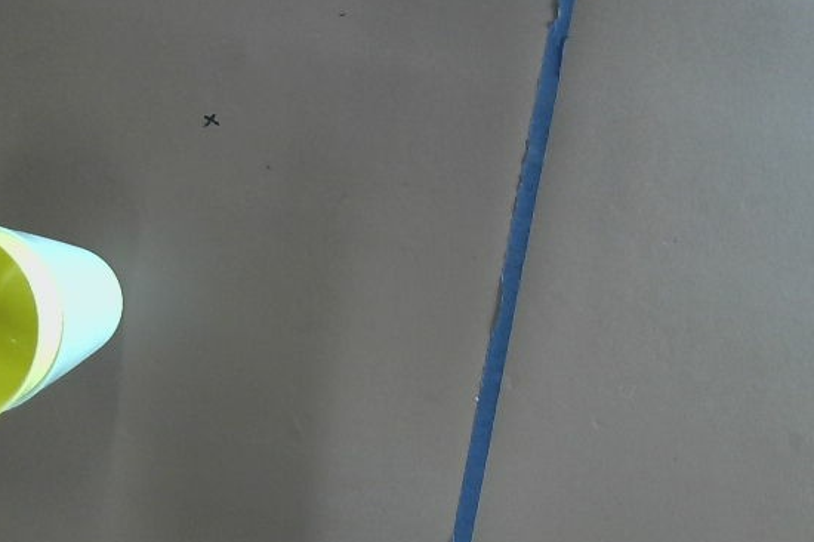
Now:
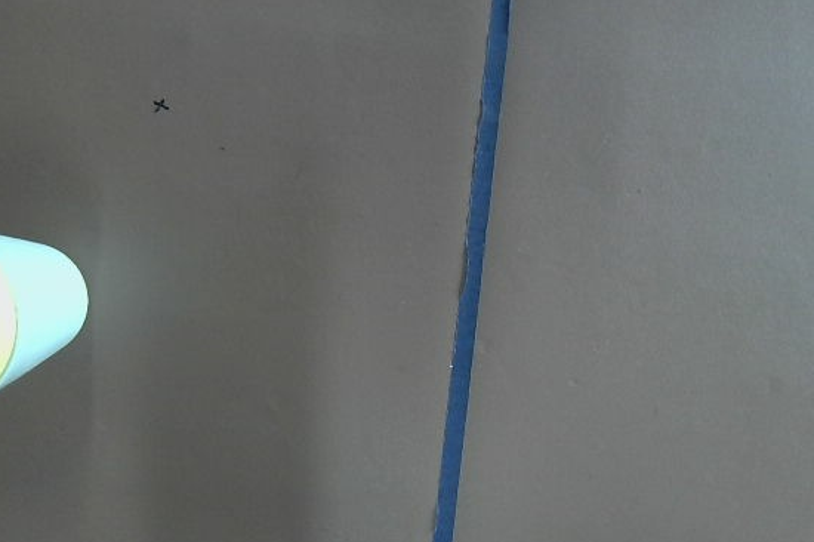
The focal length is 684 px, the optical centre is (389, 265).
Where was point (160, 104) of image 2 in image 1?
[210, 119]
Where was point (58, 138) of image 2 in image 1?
[106, 144]
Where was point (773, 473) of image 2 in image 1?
[786, 528]
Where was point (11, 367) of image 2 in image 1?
[53, 369]
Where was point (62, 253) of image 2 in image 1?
[101, 259]
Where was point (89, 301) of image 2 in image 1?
[123, 308]
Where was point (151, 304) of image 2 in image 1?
[185, 315]
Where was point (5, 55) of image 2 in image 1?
[60, 58]
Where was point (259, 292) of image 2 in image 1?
[293, 311]
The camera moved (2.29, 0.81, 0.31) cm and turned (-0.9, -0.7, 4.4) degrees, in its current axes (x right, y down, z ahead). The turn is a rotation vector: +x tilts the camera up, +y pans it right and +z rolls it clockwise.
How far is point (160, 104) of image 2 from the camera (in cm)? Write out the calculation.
Match in image 1: (210, 119)
Lens distortion: small
Corrected for the turn = (210, 119) rotated by (0.9, 0.7, -4.4) degrees = (207, 122)
Shift in x = 207 - 160 = 47 px
Pixels from centre = 207 - 389 = -182 px
Depth = (focal length × move right - pixels from centre × move ahead) / shift = (684 × 2.29 - (-182) × 0.31) / 47 = (1566.36 - (-56.42)) / 47 = 1622.78 / 47 = 34.5 cm
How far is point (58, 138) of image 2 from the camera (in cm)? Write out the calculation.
Match in image 1: (106, 144)
Lens distortion: small
Corrected for the turn = (106, 144) rotated by (0.9, 0.7, -4.4) degrees = (106, 155)
Shift in x = 106 - 58 = 48 px
Pixels from centre = 106 - 389 = -283 px
Depth = (focal length × move right - pixels from centre × move ahead) / shift = (684 × 2.29 - (-283) × 0.31) / 48 = (1566.36 - (-87.73)) / 48 = 1654.09 / 48 = 34.5 cm
